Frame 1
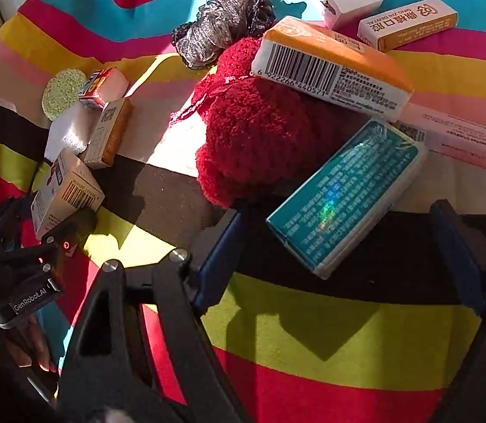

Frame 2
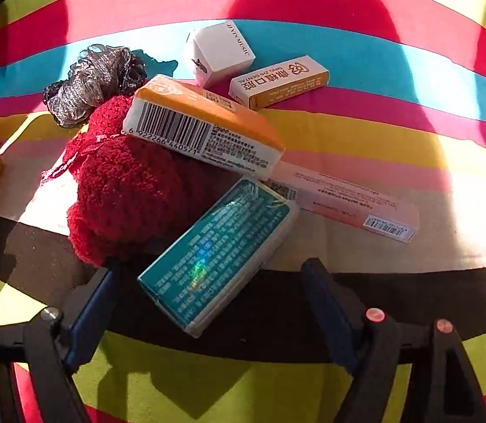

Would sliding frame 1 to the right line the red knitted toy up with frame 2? no
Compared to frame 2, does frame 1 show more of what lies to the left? yes
